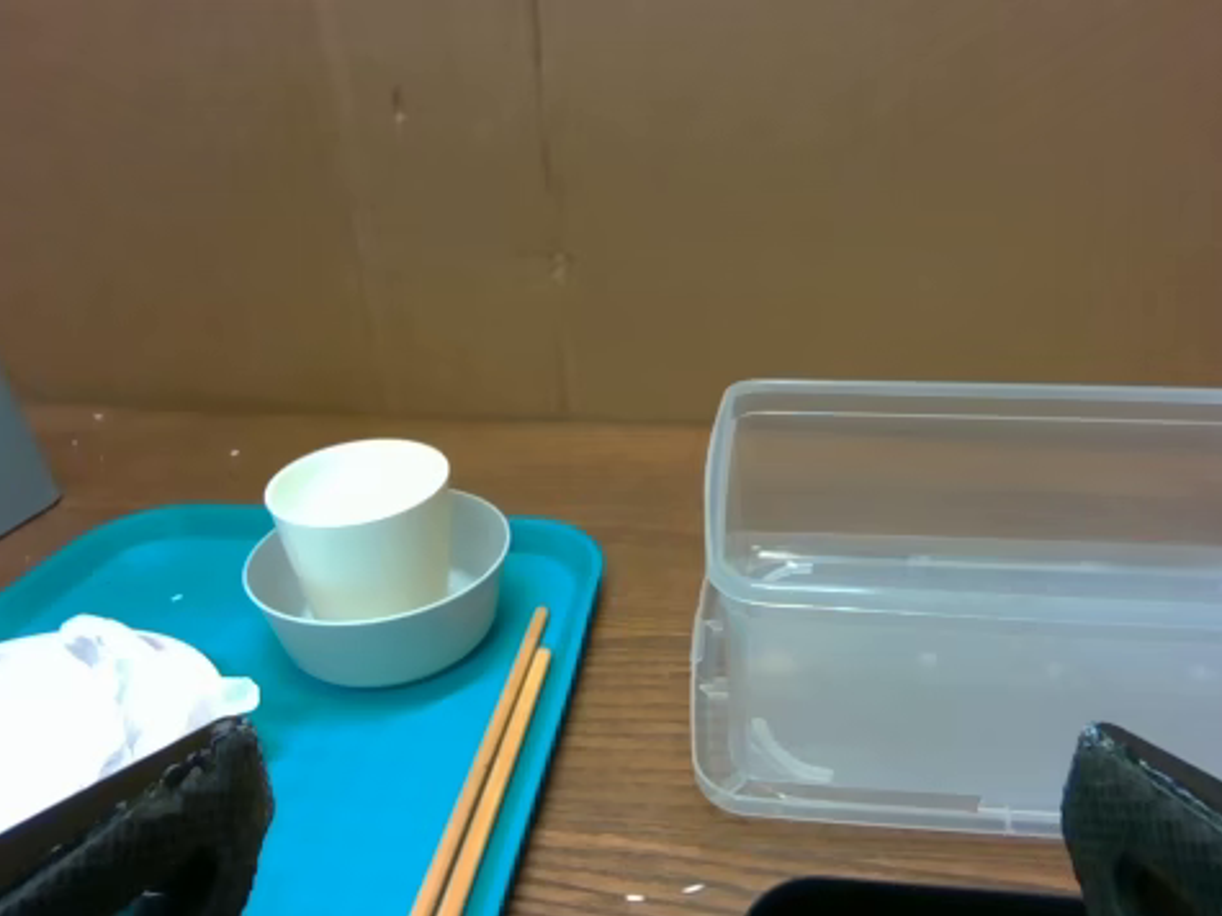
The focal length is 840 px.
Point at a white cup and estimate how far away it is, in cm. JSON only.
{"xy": [356, 500], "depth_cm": 34.9}
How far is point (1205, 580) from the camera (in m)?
0.43
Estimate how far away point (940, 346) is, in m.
0.59
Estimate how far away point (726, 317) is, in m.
0.60
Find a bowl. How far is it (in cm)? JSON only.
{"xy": [397, 647], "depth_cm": 35.1}
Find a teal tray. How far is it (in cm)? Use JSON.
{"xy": [369, 750], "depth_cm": 34.1}
